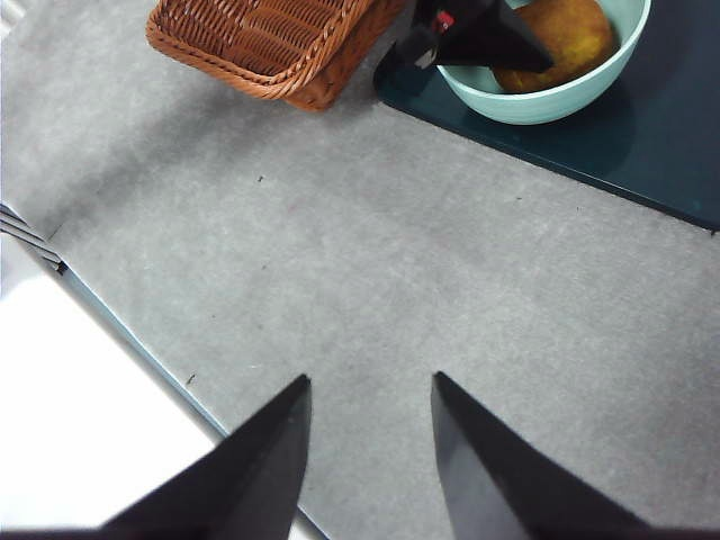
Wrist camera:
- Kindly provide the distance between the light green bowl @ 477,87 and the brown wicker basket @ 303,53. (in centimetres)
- 16.3 cm
